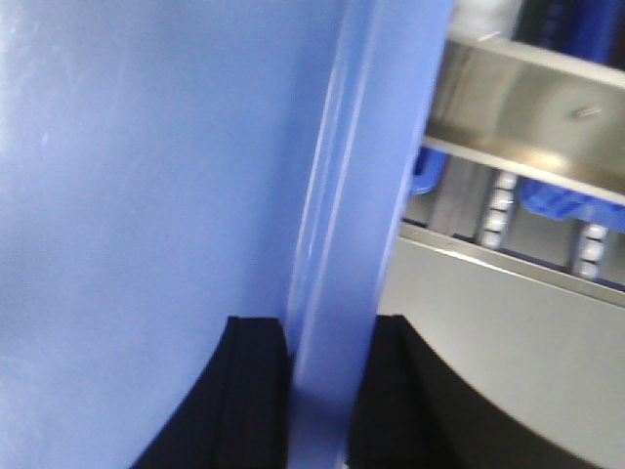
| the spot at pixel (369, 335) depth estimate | 9.9cm |
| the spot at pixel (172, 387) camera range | 17.2cm |
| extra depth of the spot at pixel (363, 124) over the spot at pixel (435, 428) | 2.9cm |
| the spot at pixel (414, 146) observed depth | 10.0cm |
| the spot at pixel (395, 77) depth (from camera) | 10.0cm |
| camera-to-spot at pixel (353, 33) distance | 13.5cm |
